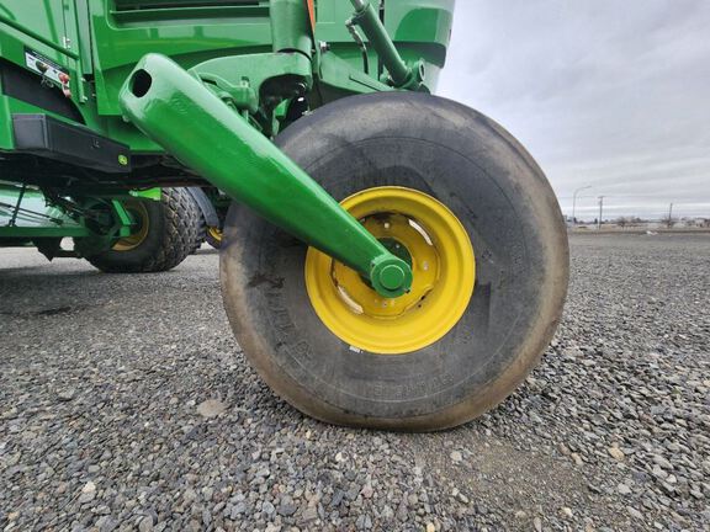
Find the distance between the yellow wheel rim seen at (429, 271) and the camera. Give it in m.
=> around 1.300 m
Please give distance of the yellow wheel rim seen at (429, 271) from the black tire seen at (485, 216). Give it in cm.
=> around 23.6 cm
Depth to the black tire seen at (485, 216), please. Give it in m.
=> around 1.168 m
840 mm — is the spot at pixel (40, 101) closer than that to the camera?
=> no
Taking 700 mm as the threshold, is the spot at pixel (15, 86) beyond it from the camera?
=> yes
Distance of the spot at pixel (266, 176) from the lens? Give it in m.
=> around 1.066 m
